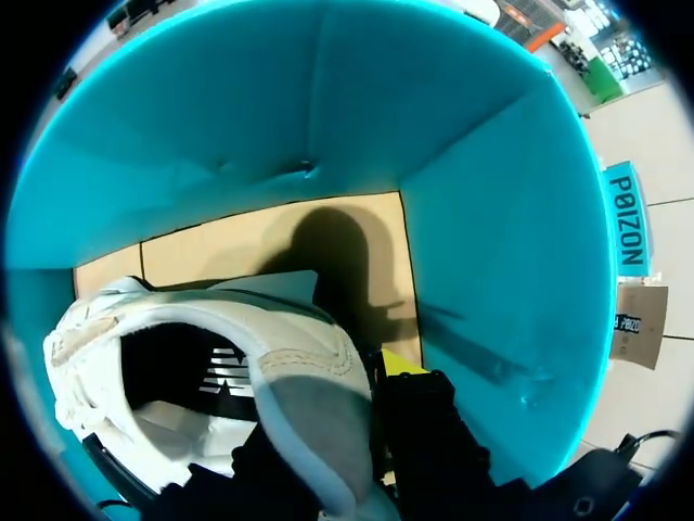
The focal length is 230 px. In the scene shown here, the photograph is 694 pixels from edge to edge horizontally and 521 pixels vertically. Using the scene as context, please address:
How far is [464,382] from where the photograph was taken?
4.44 inches

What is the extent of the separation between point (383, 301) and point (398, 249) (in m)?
0.039

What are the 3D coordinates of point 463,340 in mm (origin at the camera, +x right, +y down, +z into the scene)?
(56, 40, 112)

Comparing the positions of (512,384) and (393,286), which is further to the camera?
(393,286)

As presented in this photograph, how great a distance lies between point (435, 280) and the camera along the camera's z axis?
0.135 m

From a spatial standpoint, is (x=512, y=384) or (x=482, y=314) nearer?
(x=512, y=384)

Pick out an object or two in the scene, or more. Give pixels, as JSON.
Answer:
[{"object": "shoe", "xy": [304, 396]}]

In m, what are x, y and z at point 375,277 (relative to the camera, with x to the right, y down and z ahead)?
(0.009, 0.007, 0.158)

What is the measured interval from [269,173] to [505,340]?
0.128 meters

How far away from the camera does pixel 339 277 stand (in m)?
0.153

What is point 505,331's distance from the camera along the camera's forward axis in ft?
0.265

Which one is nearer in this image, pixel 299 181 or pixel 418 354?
pixel 299 181

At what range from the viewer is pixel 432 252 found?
13.3 cm

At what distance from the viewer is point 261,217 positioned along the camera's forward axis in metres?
0.140

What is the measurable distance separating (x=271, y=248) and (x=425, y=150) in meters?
0.110

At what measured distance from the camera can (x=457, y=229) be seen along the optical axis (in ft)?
0.348

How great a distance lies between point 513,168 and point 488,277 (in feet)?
0.155

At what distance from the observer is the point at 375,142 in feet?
0.275
